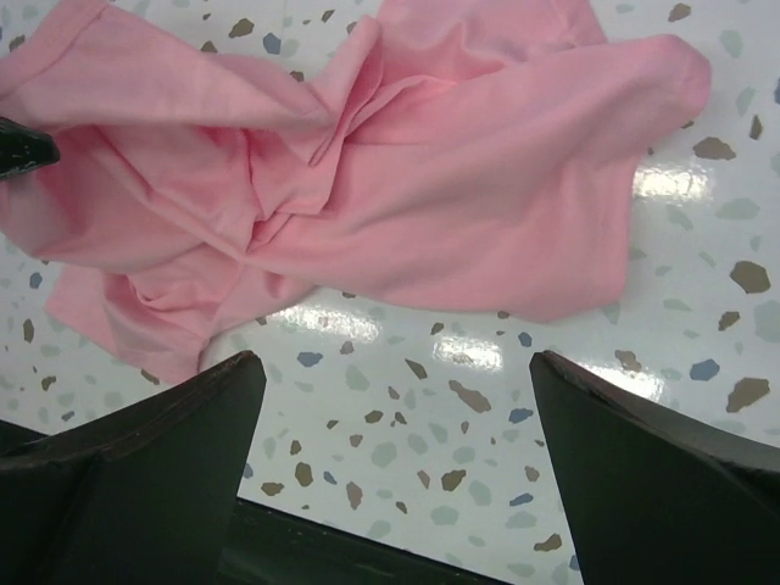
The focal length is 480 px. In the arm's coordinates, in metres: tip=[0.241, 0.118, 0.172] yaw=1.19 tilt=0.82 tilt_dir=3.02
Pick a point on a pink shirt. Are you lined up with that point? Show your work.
Pink shirt: pixel (447, 171)
Where the gripper would land if lowered vertically: (464, 308)
Offset right in the image ≈ -0.006 m
Offset up in the image ≈ 0.077 m
Image right, in the arm's axes = (cos(yaw), sin(yaw)) = (cos(1.19), sin(1.19)) = (0.372, 0.928)
Image up, in the arm's axes = (-sin(yaw), cos(yaw)) = (-0.928, 0.372)
Move = offset right × image right + offset up × image up = -0.006 × (0.372, 0.928) + 0.077 × (-0.928, 0.372) = (-0.074, 0.023) m
Target = tip + move = (0.241, 0.118) + (-0.074, 0.023) = (0.167, 0.141) m
Length of the move = √((-0.074)² + 0.023²) = 0.077 m
Lined up (within 0.02 m)? 0.077 ≥ 0.02, so no
